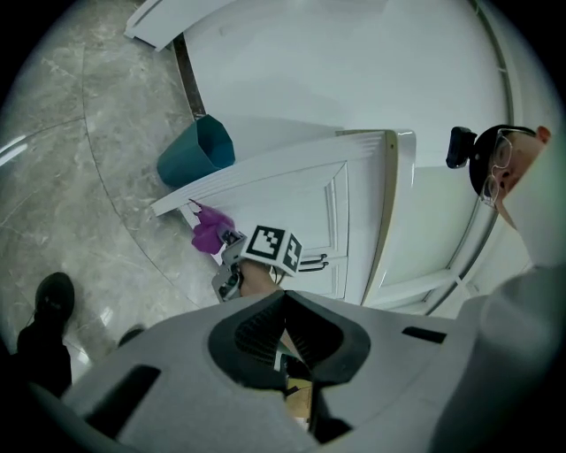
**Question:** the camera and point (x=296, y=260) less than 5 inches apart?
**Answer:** no

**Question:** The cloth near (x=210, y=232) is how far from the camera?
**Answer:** about 11.1 inches

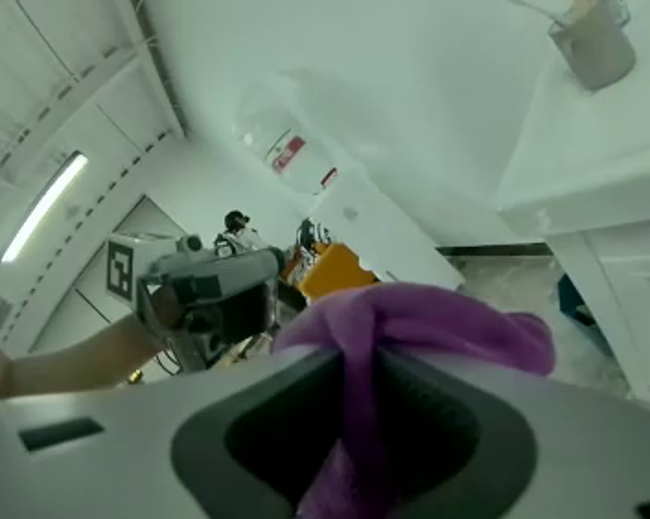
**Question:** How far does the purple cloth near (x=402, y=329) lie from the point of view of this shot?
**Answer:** about 4.3 inches

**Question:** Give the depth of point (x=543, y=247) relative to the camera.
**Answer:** about 38.3 inches

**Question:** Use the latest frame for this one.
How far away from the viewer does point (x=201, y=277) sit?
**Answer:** about 9.7 inches

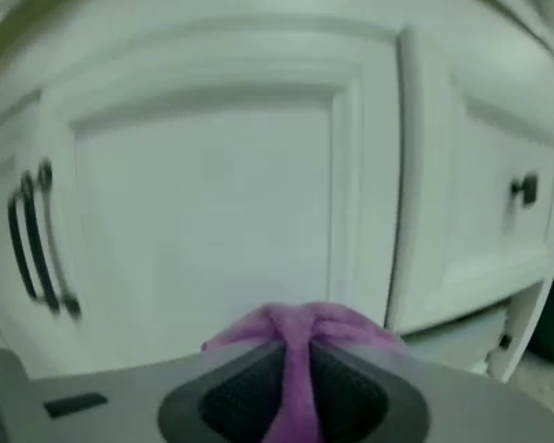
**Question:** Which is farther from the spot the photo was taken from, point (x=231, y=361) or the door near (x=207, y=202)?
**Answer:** the door near (x=207, y=202)

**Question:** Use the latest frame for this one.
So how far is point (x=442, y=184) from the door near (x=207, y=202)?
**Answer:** about 6.4 inches

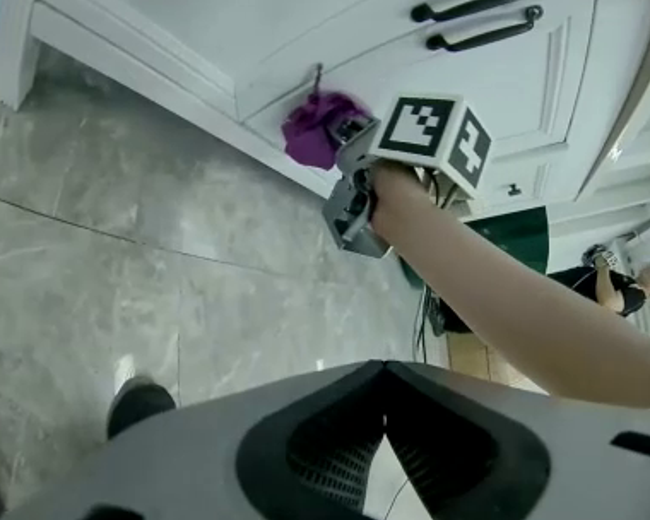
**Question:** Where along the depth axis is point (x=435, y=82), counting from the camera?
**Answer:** about 9.6 inches

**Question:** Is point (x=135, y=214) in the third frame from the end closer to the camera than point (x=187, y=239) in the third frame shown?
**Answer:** no

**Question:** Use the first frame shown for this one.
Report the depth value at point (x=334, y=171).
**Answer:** about 10.4 inches

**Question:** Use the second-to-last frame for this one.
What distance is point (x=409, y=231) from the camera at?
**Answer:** about 5.0 inches

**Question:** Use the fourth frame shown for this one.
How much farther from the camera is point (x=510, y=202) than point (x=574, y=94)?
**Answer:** about 12.9 inches

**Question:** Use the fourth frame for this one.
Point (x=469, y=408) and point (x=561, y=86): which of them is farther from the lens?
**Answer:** point (x=561, y=86)

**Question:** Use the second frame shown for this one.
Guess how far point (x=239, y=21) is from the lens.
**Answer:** about 37.5 inches

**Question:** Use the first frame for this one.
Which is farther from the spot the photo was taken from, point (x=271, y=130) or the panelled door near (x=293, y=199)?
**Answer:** point (x=271, y=130)

